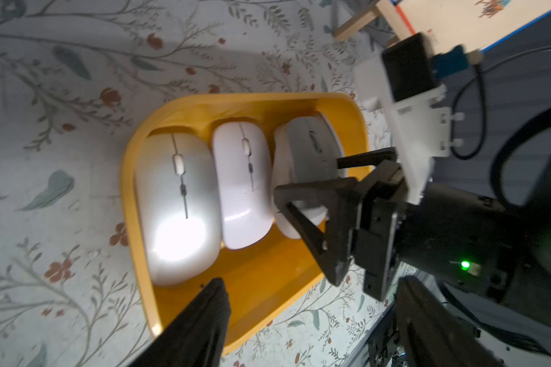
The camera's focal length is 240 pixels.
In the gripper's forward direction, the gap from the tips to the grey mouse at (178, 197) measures 78 mm.
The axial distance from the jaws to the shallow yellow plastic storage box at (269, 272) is 96 mm.
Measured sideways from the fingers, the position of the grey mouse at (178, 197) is 94 mm to the left.
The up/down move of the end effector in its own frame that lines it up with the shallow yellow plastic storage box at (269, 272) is 113 mm down.
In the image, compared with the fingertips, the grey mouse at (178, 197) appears higher.
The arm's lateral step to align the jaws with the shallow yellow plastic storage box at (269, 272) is 39 mm to the left.
